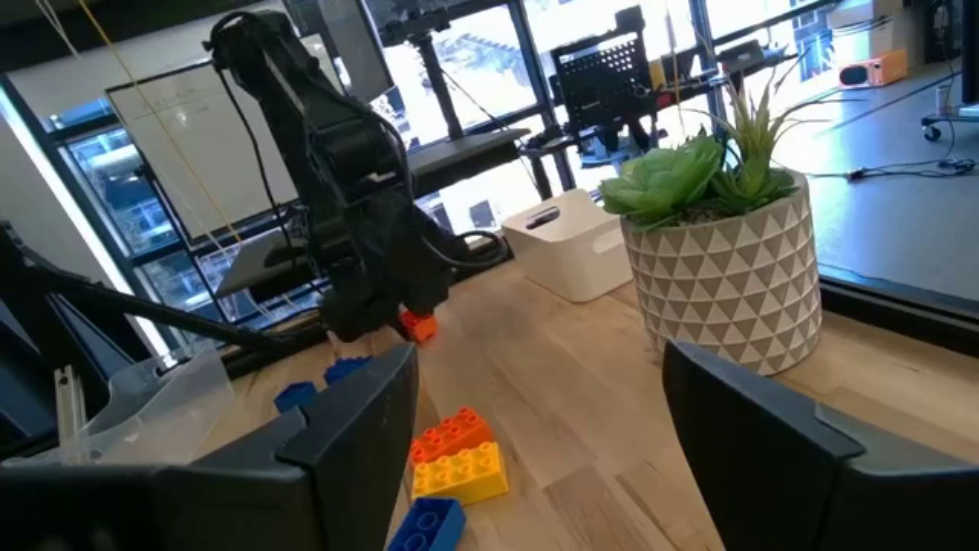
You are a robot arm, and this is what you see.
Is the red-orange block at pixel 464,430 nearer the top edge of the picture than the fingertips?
No

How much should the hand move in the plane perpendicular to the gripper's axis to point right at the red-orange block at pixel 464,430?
Left: 3.7 centimetres / down: 19.1 centimetres

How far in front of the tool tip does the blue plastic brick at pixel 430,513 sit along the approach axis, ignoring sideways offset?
14.5 centimetres

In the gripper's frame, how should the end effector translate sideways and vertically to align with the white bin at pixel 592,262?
Right: 9.3 centimetres / down: 12.2 centimetres

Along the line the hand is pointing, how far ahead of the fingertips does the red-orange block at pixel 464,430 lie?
22.3 centimetres

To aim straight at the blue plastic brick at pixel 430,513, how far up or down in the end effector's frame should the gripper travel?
Down: 19.6 centimetres

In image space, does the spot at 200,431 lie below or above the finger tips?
Below

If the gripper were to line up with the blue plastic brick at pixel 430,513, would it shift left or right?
Left

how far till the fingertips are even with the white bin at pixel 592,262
42.3 centimetres

